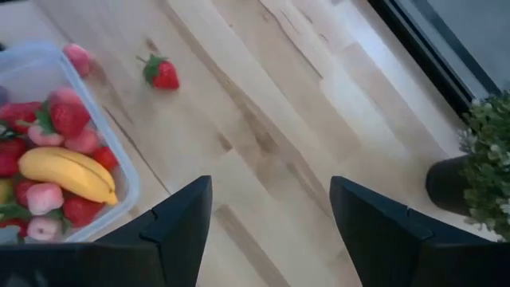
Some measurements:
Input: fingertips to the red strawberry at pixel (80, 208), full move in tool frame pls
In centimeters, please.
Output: 17.0 left, 8.5 down, 10.6 forward
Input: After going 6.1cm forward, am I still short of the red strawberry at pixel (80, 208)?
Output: yes
